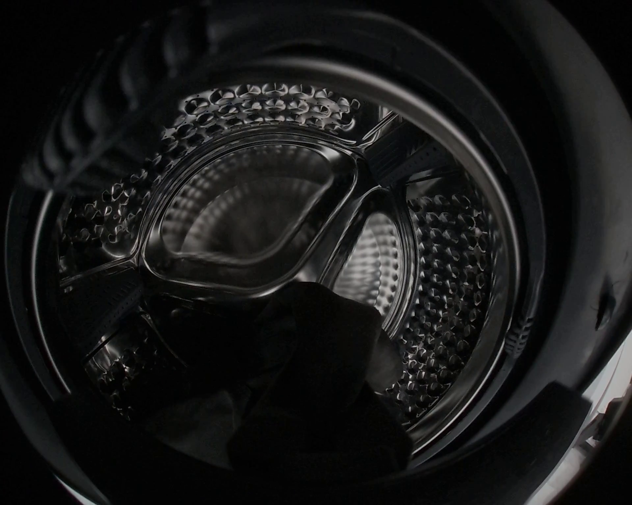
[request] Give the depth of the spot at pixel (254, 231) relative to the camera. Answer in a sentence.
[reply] The camera is separated from the spot at pixel (254, 231) by 237mm.
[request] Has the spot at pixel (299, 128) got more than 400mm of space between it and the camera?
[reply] Nope
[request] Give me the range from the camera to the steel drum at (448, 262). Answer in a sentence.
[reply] As far as I can tell, the steel drum at (448, 262) is 235mm from the camera.
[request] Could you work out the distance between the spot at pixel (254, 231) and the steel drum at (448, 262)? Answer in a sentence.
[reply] The direct distance between the spot at pixel (254, 231) and the steel drum at (448, 262) works out to 308mm.
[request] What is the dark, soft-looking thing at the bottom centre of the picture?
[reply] Dark fabric, probably laundry
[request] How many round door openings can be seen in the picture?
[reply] There is one round opening.
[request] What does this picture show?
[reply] It is a dim view through the round opening of a front-loading washing machine, showing a shiny perforated metal drum with dark fabric lying in the bottom.
